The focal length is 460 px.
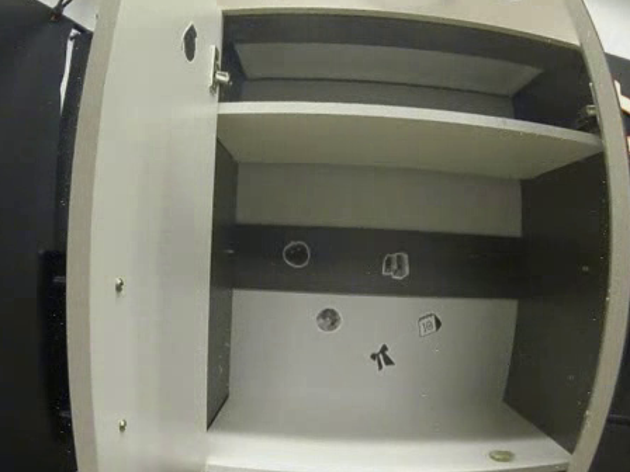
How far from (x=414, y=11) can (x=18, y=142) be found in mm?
825

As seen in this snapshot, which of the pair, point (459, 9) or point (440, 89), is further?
point (440, 89)

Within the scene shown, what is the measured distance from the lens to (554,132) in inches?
17.96

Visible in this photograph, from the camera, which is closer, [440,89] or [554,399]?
[554,399]

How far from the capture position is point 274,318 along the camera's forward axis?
2.293 feet

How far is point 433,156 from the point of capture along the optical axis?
607mm

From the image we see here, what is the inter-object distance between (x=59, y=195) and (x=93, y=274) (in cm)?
91.7

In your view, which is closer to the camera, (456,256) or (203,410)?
(203,410)

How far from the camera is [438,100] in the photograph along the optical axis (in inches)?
27.84

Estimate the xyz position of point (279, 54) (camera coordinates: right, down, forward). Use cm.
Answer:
(-4.0, -28.7, 58.2)

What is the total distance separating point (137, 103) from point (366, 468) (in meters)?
0.473

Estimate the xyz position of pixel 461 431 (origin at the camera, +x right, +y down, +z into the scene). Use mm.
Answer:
(219, 304, 566)

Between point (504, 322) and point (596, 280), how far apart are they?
0.867 ft

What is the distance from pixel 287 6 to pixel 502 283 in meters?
0.568

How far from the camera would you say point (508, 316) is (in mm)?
713

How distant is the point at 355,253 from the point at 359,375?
223 mm

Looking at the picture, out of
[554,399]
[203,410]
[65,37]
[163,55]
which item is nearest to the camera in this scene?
[163,55]

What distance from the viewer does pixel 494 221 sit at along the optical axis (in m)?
0.717

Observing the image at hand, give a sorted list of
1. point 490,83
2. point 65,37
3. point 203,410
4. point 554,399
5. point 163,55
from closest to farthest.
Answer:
point 163,55 < point 203,410 < point 554,399 < point 490,83 < point 65,37

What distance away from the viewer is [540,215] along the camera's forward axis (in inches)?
25.24

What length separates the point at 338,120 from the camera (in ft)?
1.556

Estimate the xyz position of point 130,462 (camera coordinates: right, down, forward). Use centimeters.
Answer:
(-11.3, 15.9, 23.3)

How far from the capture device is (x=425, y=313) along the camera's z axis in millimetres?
708
